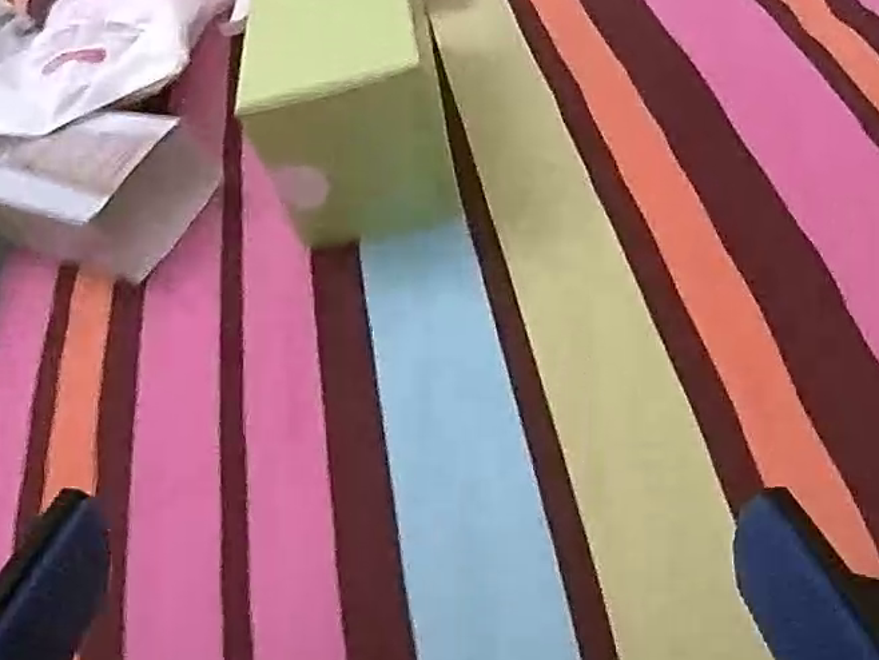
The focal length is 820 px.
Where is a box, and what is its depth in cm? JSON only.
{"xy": [341, 86], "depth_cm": 19.8}
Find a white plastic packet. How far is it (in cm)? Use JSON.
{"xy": [118, 44], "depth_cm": 27.2}
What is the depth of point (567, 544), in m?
0.159
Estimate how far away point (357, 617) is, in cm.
15.9
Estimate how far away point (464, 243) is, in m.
0.220
